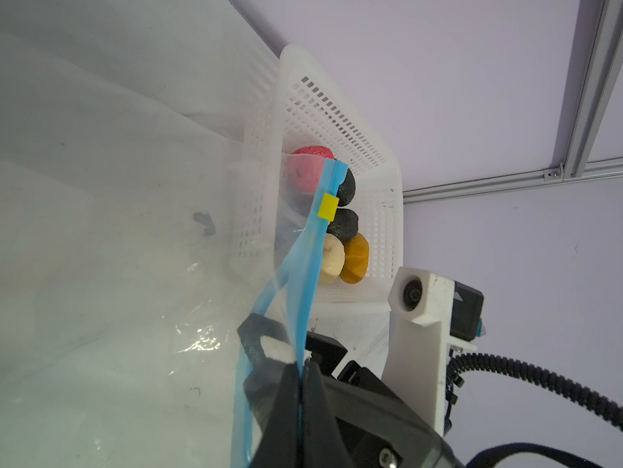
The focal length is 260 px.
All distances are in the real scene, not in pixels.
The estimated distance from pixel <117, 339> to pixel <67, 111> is eighteen centimetres.
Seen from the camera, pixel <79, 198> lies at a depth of twenty centimetres.
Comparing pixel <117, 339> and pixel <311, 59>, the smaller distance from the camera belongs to pixel <117, 339>.
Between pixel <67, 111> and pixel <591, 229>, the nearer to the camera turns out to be pixel <67, 111>.
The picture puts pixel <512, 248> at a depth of sixty-six centimetres.
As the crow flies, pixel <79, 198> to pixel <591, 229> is eighty-eight centimetres.
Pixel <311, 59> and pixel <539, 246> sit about sixty-six centimetres from each other.
